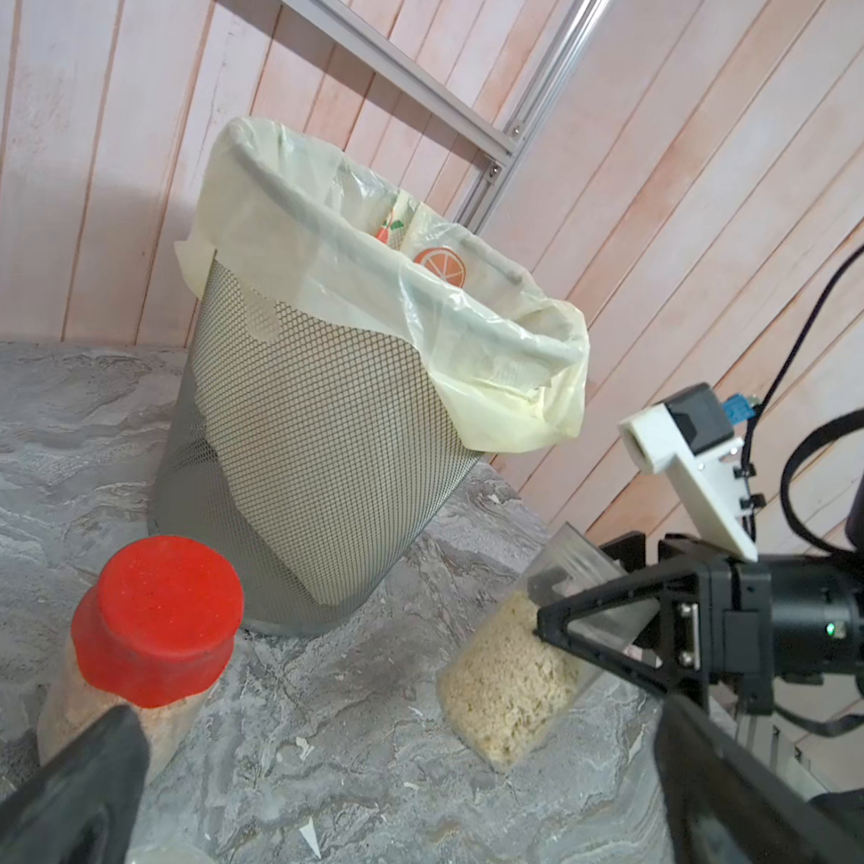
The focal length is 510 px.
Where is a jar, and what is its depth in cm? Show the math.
Location: (156, 619)
Edge pixels: (69, 635), (214, 683)
Apparent size = √((214 − 69)² + (683 − 635)²) = 153 px
Real size ≈ 6.4 cm
Depth = focal length × real size ÷ apparent size = 510 × 6.4 ÷ 153 = 21.3 cm
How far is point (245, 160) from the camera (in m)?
0.266
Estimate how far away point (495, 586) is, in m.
0.582
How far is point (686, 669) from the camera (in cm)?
24.0
